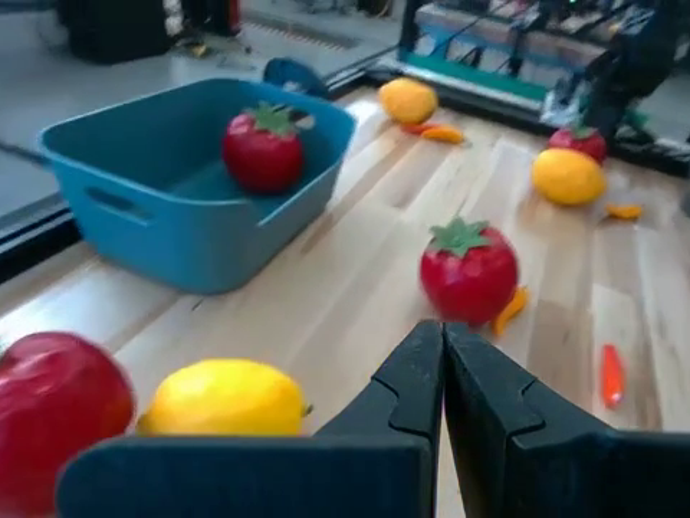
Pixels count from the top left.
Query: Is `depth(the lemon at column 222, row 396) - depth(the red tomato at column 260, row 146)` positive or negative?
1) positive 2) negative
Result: 2) negative
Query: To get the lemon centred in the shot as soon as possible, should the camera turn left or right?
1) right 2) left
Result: 2) left
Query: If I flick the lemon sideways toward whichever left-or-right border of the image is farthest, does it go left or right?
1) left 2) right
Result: 2) right
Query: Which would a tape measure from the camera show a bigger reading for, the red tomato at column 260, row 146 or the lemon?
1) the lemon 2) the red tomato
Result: 2) the red tomato
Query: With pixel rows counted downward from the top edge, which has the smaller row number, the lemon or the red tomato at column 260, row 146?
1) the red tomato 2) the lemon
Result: 1) the red tomato
